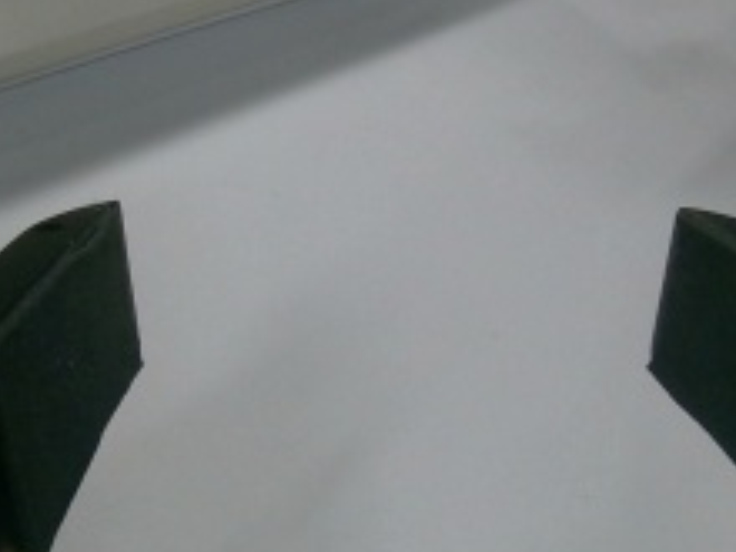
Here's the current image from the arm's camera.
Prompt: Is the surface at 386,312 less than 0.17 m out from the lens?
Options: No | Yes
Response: No

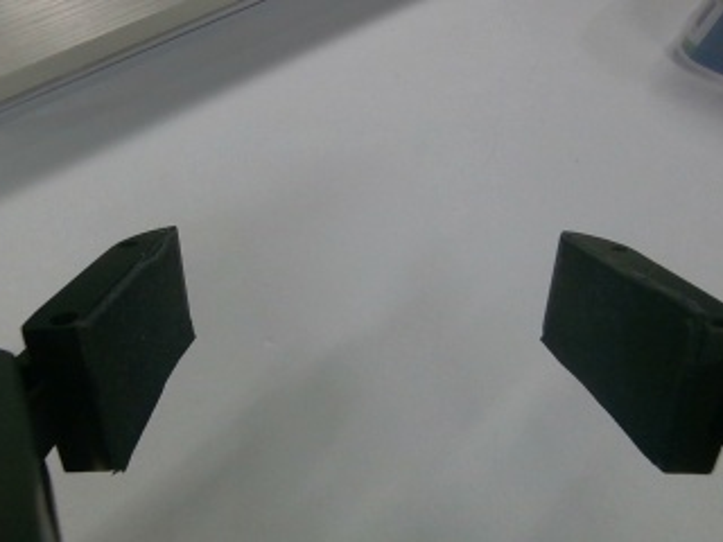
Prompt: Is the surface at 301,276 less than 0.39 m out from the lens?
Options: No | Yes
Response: Yes

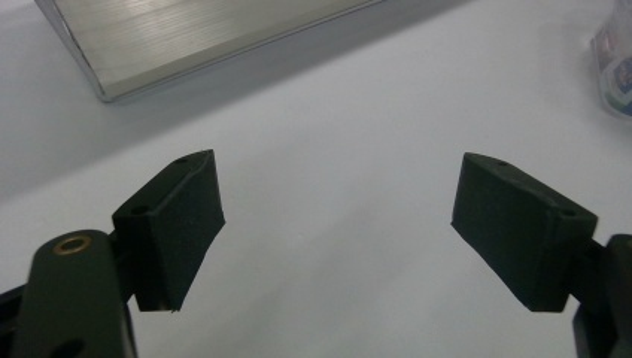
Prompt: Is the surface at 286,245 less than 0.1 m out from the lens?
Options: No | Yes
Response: No

